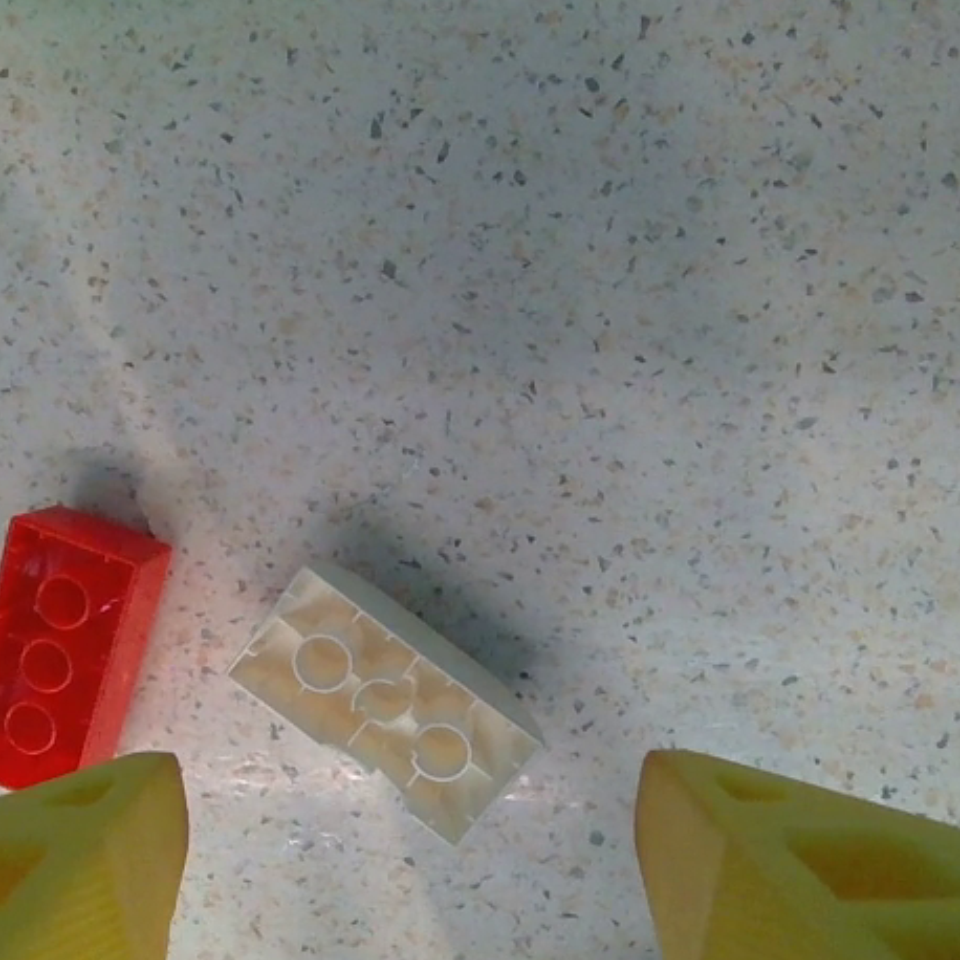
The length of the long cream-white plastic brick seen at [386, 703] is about 2.4 inches.
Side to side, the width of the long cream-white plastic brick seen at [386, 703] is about 1.3 inches.
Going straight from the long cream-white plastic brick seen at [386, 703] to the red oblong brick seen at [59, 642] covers 3.0 inches.
